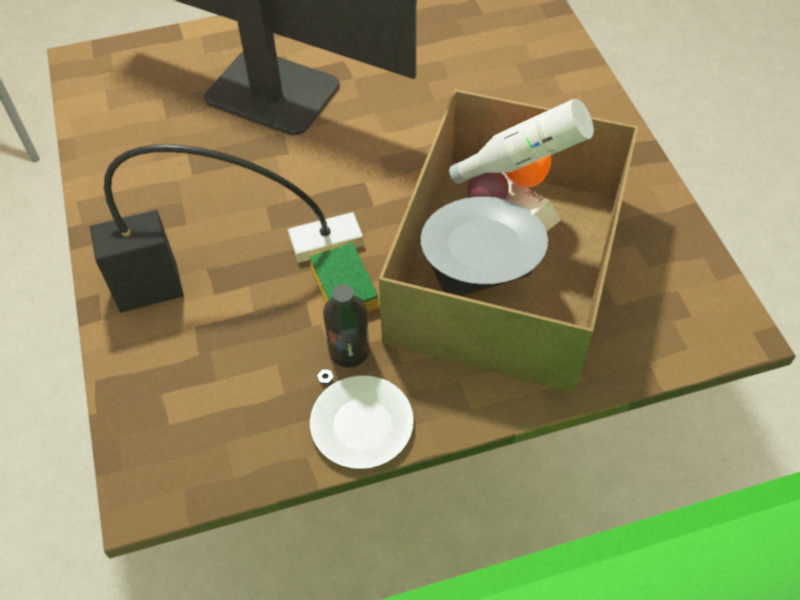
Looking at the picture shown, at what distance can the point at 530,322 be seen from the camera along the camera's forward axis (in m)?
1.22

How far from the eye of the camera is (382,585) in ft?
6.52

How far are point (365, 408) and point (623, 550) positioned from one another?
69.3 cm

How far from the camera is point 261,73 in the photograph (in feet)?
5.35

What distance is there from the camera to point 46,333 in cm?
237.6

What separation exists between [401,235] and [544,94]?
22.05 inches

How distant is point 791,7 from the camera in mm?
3115

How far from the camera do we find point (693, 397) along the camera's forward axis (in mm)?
2249

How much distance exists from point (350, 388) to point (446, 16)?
0.89 m

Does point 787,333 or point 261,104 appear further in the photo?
point 787,333

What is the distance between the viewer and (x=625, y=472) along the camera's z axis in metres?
2.14

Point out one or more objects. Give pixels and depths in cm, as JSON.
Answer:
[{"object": "ball", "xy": [488, 185], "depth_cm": 139.2}, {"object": "monitor", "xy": [314, 25], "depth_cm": 151.3}]

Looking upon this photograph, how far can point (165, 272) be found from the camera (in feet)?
4.51

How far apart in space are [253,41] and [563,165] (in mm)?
584

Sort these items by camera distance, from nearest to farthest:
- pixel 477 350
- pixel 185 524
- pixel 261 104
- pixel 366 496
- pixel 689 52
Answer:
pixel 185 524
pixel 477 350
pixel 261 104
pixel 366 496
pixel 689 52

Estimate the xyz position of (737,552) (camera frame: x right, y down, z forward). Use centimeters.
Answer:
(28.7, 21.5, 76.1)

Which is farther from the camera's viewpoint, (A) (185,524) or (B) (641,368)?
(B) (641,368)

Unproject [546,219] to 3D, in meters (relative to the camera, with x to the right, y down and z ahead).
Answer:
(0.224, -0.123, 1.370)
